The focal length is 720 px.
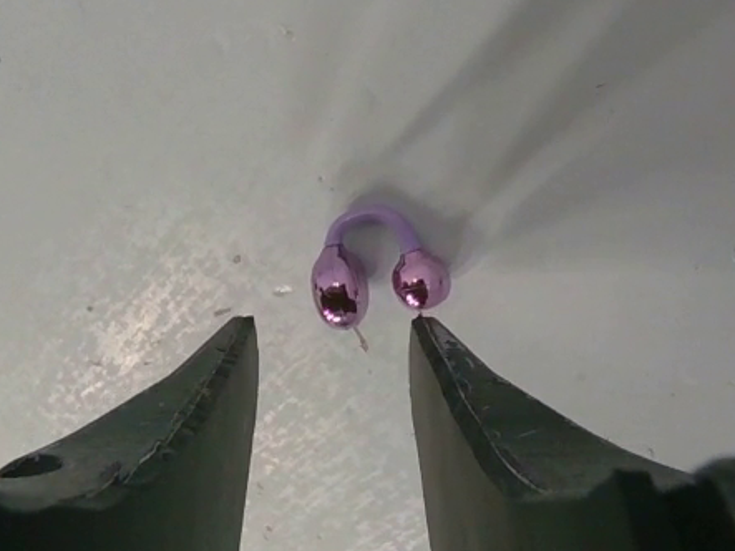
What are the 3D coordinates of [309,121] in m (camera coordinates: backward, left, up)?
(-0.152, 0.013, 0.033)

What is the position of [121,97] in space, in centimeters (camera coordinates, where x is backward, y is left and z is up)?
(-16.1, 5.7, 4.1)

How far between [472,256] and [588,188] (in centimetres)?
2.9

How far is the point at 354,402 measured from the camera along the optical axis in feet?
0.62

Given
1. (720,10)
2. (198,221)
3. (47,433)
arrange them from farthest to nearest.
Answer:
1. (47,433)
2. (198,221)
3. (720,10)

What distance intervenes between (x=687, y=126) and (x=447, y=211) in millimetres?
49

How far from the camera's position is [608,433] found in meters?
0.17

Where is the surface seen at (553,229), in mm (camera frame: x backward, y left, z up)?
(-150, -38, 10)

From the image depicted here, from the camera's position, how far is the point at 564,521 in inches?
2.00

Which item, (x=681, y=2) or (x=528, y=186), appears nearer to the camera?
(x=681, y=2)

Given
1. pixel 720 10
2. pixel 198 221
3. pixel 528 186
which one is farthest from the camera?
pixel 198 221

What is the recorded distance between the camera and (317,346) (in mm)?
183

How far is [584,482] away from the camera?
0.07 metres

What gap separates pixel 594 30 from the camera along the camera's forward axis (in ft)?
0.42

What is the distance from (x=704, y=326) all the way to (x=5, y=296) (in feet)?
0.61

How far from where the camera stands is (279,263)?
17.3cm

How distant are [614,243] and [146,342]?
12.6 centimetres

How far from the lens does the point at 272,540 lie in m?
0.23

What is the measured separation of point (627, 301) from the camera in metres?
0.15

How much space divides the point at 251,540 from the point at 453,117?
15.5 cm

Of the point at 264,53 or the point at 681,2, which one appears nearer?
the point at 681,2

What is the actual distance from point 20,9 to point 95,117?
29 mm

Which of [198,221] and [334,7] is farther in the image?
[198,221]
